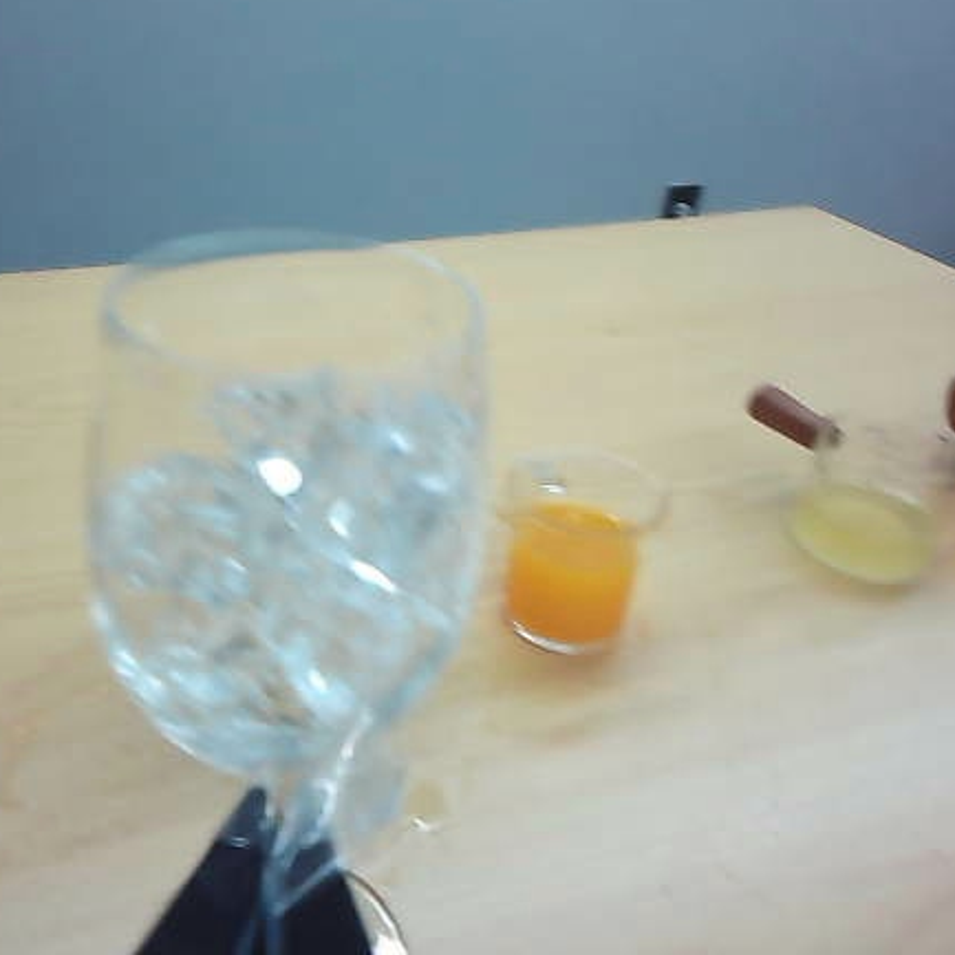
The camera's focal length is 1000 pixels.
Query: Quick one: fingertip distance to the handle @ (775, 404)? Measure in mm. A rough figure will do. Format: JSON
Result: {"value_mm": 449}
